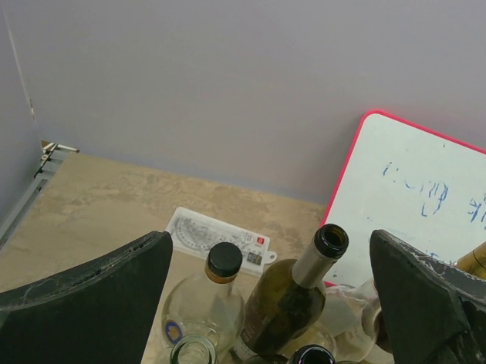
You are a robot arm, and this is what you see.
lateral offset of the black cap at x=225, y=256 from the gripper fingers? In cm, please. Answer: About 4.2 centimetres left, I think.
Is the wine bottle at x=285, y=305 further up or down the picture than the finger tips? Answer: The wine bottle at x=285, y=305 is further down in the picture.
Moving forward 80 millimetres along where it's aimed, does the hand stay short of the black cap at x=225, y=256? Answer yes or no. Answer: No.
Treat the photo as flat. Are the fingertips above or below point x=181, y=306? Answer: The fingertips appear above point x=181, y=306 in the photo.
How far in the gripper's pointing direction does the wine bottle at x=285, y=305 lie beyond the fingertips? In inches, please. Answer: Something like 1.8 inches.
